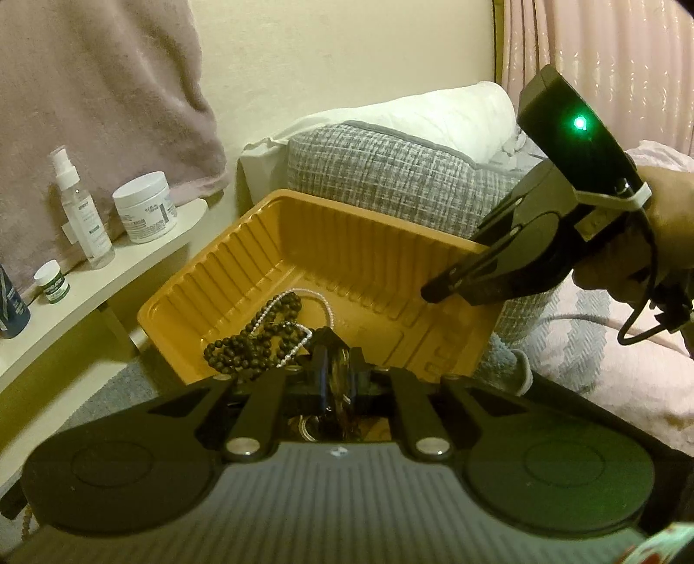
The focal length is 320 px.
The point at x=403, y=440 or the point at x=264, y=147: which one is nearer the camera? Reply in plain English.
Between the point at x=403, y=440 and the point at x=264, y=147, the one closer to the camera is the point at x=403, y=440.
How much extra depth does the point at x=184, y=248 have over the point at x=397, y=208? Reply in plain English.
The difference in camera distance, the point at x=184, y=248 minus the point at x=397, y=208, is 7.1 centimetres.
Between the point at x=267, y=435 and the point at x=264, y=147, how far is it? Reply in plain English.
Measured in 3D, the distance from the point at x=264, y=147 to the point at x=267, y=435 is 44.8 centimetres.
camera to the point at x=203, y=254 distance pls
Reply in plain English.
From the lens, the point at x=203, y=254 is about 30.0 centimetres away.
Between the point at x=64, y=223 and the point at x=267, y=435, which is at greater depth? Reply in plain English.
Of the point at x=64, y=223 and the point at x=267, y=435, the camera is farther from the point at x=64, y=223.
